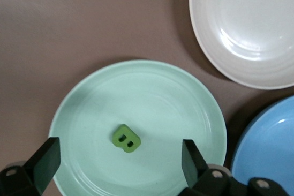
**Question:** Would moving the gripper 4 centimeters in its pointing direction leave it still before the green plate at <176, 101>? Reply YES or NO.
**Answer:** YES

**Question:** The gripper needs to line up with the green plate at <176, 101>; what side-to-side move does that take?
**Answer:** Best guess: 5.8 centimeters to the right.

